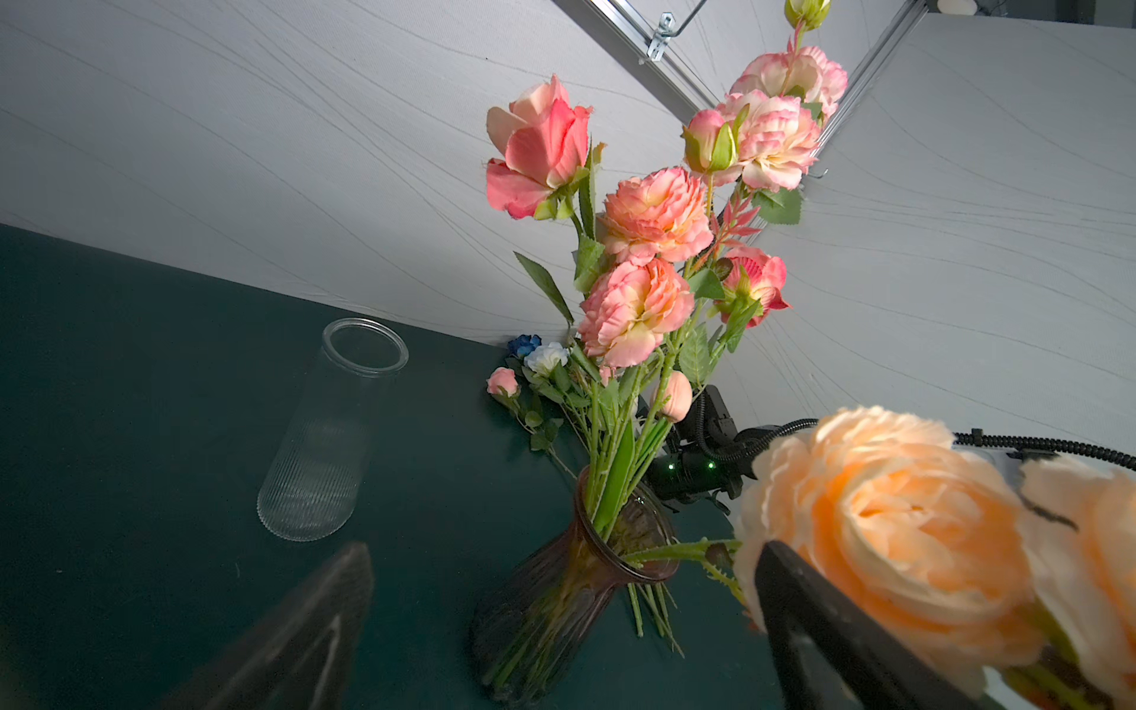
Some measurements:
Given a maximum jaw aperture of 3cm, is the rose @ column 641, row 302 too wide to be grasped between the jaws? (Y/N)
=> Y.
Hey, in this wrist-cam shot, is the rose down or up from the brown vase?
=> Up.
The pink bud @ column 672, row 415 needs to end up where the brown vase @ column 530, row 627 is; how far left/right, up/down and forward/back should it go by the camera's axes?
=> Left: 11.9cm, down: 16.7cm, forward: 0.2cm.
